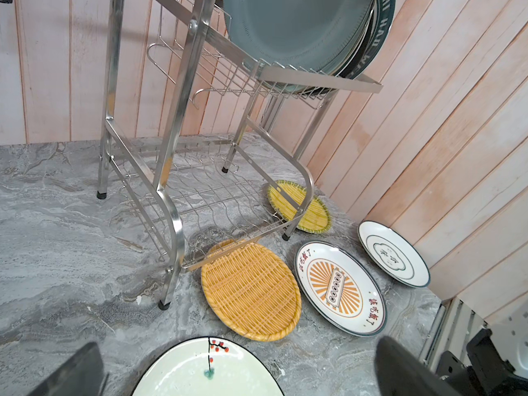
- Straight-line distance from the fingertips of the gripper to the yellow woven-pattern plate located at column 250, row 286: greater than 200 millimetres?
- yes
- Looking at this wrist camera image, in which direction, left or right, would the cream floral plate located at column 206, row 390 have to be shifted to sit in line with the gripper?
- right
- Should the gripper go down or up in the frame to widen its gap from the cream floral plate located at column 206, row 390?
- up
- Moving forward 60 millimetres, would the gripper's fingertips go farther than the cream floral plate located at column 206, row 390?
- no
